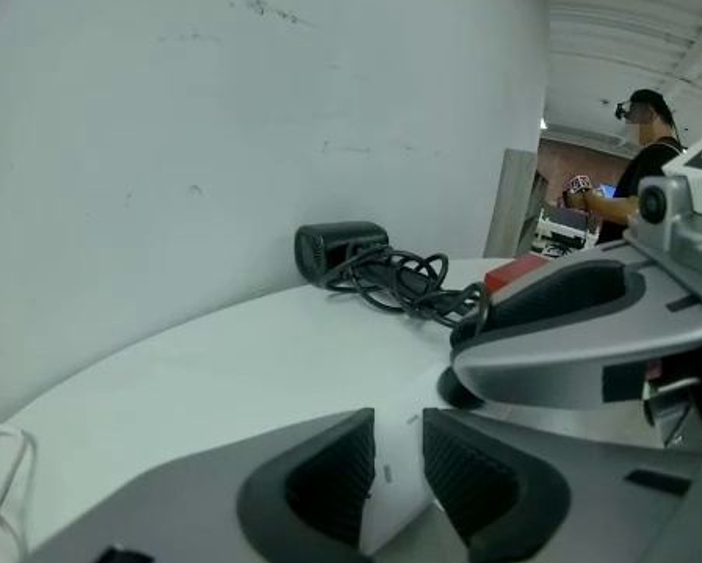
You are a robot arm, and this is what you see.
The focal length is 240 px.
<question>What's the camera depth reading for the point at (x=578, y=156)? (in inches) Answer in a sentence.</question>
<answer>In camera coordinates, the point at (x=578, y=156) has a depth of 139.5 inches.</answer>
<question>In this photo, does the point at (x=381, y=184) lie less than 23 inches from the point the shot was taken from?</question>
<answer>yes</answer>
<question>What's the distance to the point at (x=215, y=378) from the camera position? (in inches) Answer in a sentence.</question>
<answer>Judging by eye, the point at (x=215, y=378) is 6.6 inches from the camera.</answer>
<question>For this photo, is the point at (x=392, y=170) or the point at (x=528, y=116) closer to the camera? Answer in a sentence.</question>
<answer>Weighing the point at (x=392, y=170) against the point at (x=528, y=116) for camera distance, the nearer is the point at (x=392, y=170).</answer>
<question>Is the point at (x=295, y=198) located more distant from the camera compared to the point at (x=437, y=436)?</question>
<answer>yes</answer>
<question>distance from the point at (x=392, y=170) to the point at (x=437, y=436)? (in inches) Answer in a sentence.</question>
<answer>The Euclidean distance from the point at (x=392, y=170) to the point at (x=437, y=436) measures 15.5 inches.</answer>
